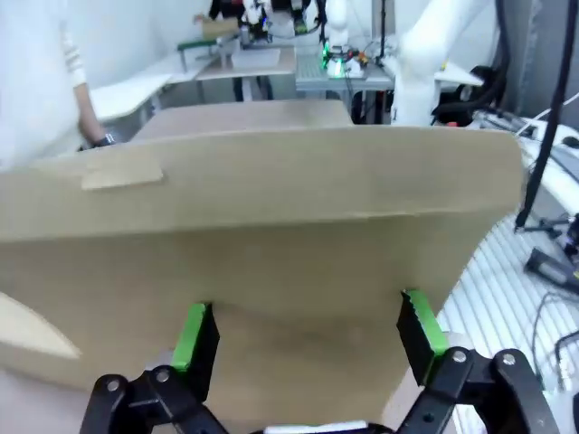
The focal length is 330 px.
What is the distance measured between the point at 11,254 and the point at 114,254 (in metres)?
0.061

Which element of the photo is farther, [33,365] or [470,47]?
[470,47]

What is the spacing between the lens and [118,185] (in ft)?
0.311

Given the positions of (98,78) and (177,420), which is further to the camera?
(98,78)

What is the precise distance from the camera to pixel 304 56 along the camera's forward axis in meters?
2.387

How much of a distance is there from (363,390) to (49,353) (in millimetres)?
263

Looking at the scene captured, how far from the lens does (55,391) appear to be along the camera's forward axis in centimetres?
27.5

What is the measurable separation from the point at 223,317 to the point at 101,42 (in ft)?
8.235

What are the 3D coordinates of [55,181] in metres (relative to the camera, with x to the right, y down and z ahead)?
(-0.082, -0.014, 0.094)

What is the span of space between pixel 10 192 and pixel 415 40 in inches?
30.89

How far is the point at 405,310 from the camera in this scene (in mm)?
126

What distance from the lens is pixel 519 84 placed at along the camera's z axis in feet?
8.008

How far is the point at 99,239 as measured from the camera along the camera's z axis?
0.102 meters

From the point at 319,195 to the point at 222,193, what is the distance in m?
0.029

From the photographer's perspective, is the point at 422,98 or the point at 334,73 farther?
the point at 334,73

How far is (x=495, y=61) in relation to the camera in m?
2.641

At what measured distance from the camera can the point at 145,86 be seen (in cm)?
135.0

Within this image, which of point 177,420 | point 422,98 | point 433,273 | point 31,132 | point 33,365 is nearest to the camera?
point 177,420

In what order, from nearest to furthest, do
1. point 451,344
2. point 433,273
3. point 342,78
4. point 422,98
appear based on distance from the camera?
point 451,344, point 433,273, point 422,98, point 342,78

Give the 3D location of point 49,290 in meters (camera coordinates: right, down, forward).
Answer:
(-0.116, 0.033, 0.126)

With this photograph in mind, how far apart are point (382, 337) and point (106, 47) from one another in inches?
101.77

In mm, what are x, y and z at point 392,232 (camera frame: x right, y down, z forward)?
(34, 4, 104)

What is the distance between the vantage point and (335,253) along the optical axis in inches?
4.30
